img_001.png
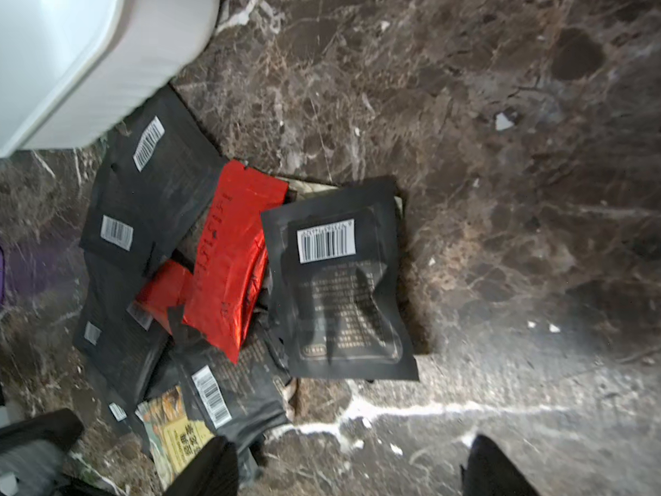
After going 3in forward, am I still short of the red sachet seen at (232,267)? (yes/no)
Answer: yes
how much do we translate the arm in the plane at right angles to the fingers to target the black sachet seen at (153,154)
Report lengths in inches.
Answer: 5.3 to the left and 0.9 up
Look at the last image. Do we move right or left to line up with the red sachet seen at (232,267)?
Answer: left
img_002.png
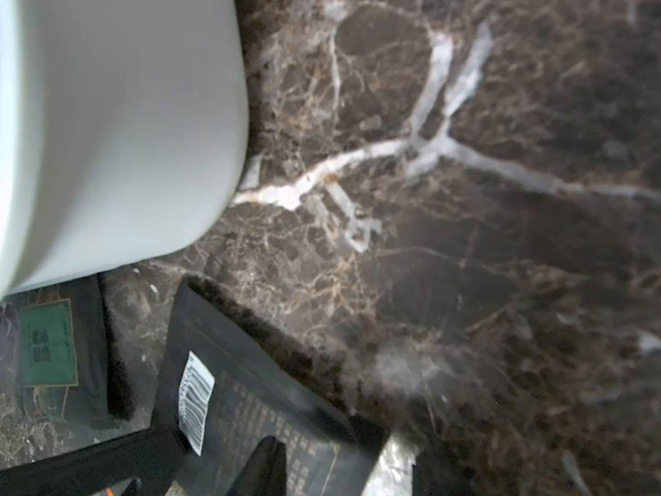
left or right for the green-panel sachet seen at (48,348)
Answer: left
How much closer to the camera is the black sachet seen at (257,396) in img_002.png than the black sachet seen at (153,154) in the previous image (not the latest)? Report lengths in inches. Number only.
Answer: 5.4
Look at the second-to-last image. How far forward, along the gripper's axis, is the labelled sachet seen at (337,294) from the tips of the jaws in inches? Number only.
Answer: 3.6
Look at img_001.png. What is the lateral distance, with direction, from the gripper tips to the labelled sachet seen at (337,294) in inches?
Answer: 0.2 to the left
